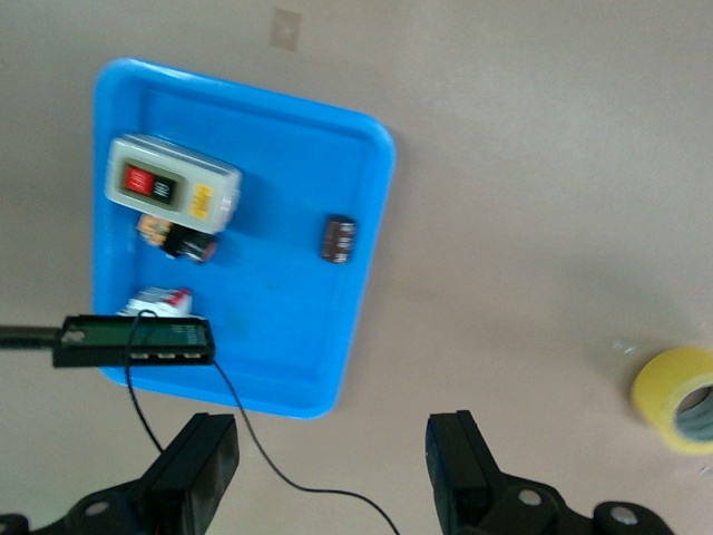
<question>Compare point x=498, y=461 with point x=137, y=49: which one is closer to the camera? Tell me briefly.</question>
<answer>Point x=137, y=49.</answer>
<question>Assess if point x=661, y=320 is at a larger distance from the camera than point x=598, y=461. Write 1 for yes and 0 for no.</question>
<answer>0</answer>
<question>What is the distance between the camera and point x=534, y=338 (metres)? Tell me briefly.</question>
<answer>0.486m or so.</answer>
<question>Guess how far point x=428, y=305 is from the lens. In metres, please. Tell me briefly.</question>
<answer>About 0.472m.</answer>
